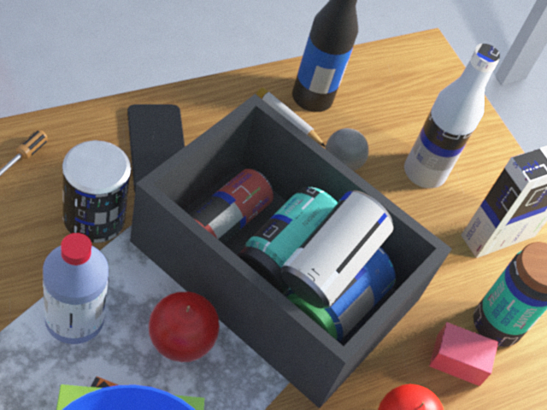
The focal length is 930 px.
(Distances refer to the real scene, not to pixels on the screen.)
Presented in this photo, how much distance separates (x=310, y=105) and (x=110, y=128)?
0.899 feet

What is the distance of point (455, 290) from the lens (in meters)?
1.165

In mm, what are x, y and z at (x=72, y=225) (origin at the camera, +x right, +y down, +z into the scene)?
(-235, 24, 1088)

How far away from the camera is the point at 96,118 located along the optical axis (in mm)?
1215

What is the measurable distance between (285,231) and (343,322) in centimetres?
11.9

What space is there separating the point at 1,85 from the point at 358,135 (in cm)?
134.5

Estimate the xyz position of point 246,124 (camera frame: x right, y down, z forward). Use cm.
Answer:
(-3.3, -9.8, 113.4)

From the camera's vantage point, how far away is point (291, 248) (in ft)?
3.357

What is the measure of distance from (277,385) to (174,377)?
115mm

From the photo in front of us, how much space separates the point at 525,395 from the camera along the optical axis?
43.24 inches

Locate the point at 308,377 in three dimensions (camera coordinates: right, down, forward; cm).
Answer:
(3.9, 18.9, 101.5)

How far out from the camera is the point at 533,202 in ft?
3.698

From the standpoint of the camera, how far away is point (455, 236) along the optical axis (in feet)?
3.981

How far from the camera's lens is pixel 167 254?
3.516ft

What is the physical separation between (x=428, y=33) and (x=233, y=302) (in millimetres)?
609

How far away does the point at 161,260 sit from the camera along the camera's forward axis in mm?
1091

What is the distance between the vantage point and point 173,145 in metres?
1.202

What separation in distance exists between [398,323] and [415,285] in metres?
0.123
